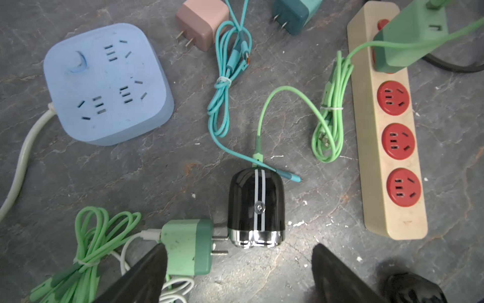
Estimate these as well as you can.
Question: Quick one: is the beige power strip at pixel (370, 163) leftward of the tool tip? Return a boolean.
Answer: False

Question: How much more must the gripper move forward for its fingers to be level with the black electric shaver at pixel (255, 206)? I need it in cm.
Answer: 5.6 cm

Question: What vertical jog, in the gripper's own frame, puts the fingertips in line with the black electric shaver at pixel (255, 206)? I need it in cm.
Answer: 2.4 cm down

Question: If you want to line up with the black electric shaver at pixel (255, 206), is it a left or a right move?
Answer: Right

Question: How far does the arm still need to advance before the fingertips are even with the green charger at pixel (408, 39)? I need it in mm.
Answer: 115 mm

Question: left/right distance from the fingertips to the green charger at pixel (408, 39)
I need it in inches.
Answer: 5.9 in to the right

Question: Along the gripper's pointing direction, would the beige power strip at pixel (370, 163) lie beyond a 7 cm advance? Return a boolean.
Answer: True

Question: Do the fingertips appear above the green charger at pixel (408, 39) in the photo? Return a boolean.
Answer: False

